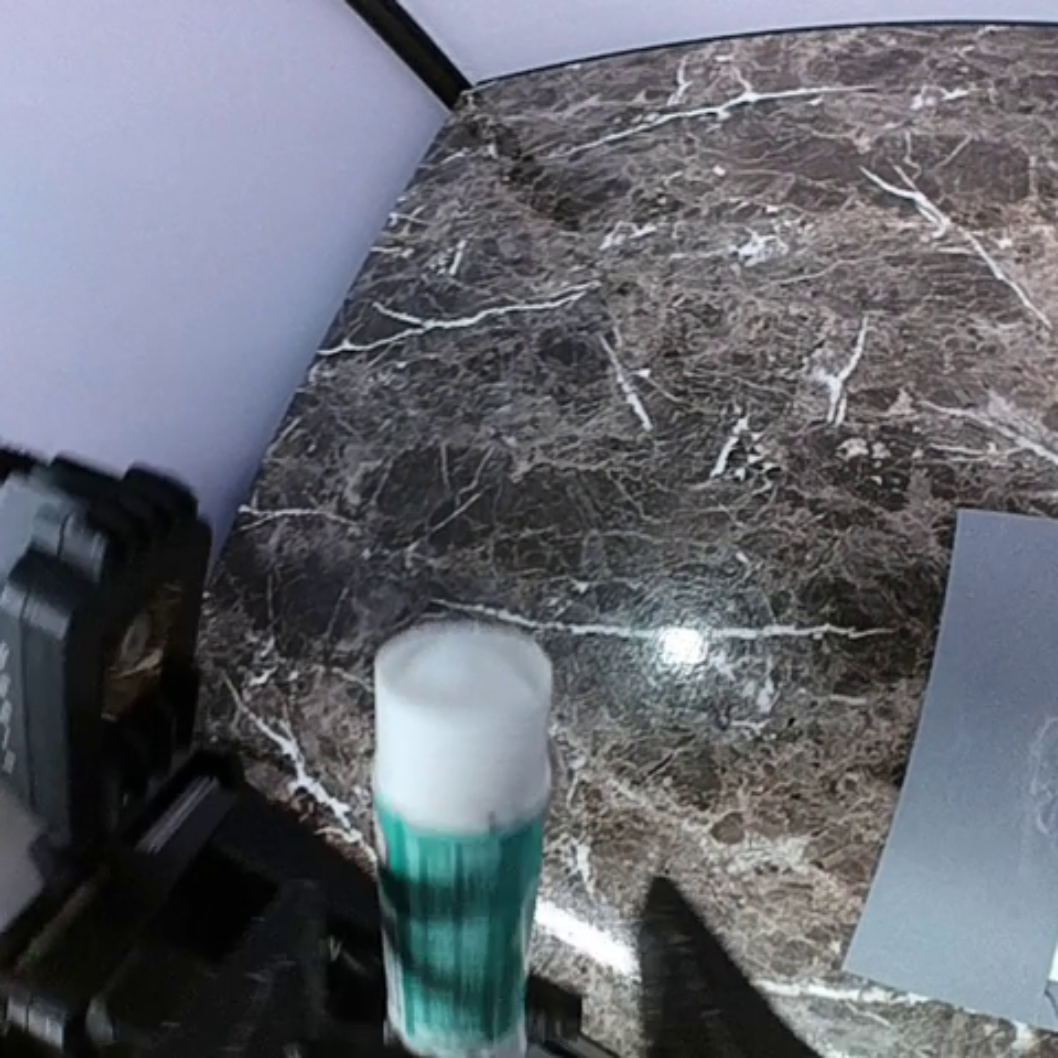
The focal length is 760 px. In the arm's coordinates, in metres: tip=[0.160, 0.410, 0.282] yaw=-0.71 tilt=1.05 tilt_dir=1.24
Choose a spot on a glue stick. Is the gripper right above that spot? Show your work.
Glue stick: at (461, 776)
Spot straight below the gripper: (480, 913)
Error right in the image ≈ 0.011 m (as if seen from straight overhead; perspective puts the point's pixel left of the landing spot)
Error up in the image ≈ 0.016 m
Image right, in the arm's axes = (cos(yaw), sin(yaw)) = (cos(-0.71), sin(-0.71)) = (0.758, -0.652)
Image up, in the arm's axes = (-sin(yaw), cos(yaw)) = (0.652, 0.758)
Move = error right * image right + error up * image up = 0.011 * (0.758, -0.652) + 0.016 * (0.652, 0.758) = (0.019, 0.005) m
Target = tip + move = (0.160, 0.410) + (0.019, 0.005) = (0.179, 0.415) m
Length of the move = sqrt(0.019^2 + 0.005^2) = 0.01965 m
Lined up (within 0.02 m)? 0.01965 < 0.02, so yes
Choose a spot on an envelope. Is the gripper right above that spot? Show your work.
Envelope: at (1054, 605)
Spot straight below the gripper: (480, 913)
Error right in the image ≈ 0.132 m
Error up in the image ≈ 0.098 m
Image right, in the arm's axes = (cos(yaw), sin(yaw)) = (cos(-0.71), sin(-0.71)) = (0.758, -0.652)
Image up, in the arm's axes = (-sin(yaw), cos(yaw)) = (0.652, 0.758)
Move = error right * image right + error up * image up = 0.132 * (0.758, -0.652) + 0.098 * (0.652, 0.758) = (0.164, -0.012) m
Target = tip + move = (0.160, 0.410) + (0.164, -0.012) = (0.324, 0.398) m
Length of the move = sqrt(0.164^2 + (-0.012)^2) = 0.164 m
Lined up (within 0.02 m)? 0.164 >= 0.02, so no
